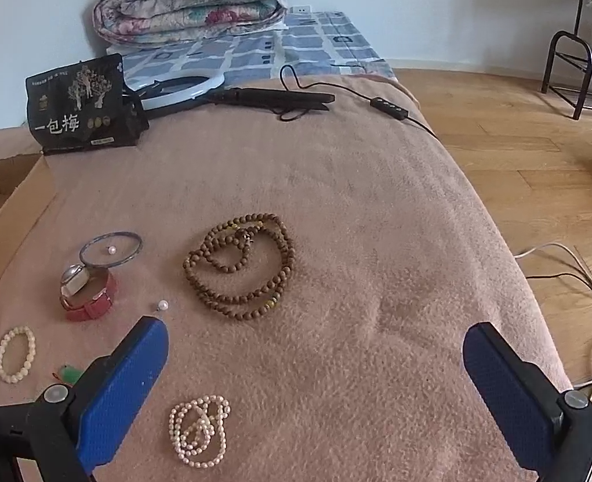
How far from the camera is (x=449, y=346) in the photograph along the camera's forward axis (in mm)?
256

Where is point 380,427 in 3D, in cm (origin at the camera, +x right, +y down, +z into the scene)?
(5.6, 12.9, 21.8)

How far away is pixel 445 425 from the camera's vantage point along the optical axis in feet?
0.695

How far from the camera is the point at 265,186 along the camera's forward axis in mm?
416

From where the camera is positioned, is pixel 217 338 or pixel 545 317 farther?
pixel 545 317

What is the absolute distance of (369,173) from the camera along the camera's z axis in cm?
42.1

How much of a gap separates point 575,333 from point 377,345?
60.7 cm

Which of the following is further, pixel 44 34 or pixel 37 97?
pixel 44 34

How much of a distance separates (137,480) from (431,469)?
200 millimetres

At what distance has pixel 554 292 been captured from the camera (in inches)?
25.29

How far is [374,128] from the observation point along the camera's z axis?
0.508 m

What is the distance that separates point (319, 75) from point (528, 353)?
62.3cm

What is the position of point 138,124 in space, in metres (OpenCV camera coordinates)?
(-0.266, -0.190, 0.536)

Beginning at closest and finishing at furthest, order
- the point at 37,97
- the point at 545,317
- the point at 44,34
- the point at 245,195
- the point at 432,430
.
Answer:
the point at 432,430 → the point at 245,195 → the point at 37,97 → the point at 545,317 → the point at 44,34

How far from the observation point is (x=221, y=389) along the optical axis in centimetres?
24.6

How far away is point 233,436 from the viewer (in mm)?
220

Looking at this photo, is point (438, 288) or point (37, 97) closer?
point (438, 288)

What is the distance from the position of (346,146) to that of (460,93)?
1292 mm

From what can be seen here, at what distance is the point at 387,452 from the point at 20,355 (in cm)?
33.3

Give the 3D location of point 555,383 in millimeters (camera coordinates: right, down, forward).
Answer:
(207, 120, 217)

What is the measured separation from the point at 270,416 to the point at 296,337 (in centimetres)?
6.7

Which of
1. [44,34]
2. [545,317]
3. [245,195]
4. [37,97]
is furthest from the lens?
[44,34]

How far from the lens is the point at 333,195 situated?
39.6 cm
